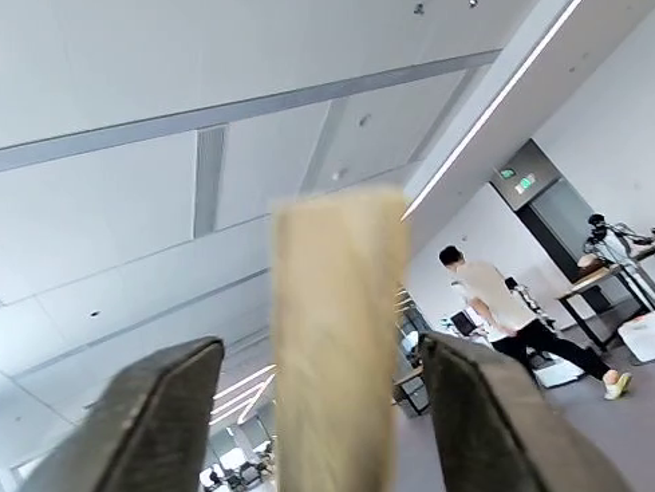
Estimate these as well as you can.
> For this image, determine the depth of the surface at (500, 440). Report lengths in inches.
Approx. 2.3 in
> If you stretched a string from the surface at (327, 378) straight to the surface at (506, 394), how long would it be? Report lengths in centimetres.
Approx. 3.7 cm
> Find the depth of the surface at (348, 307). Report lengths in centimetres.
Approx. 8.6 cm
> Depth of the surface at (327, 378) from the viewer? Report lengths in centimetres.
Approx. 8.5 cm
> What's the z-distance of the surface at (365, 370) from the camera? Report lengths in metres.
Approx. 0.084 m
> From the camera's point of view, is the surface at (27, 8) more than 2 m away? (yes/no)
No
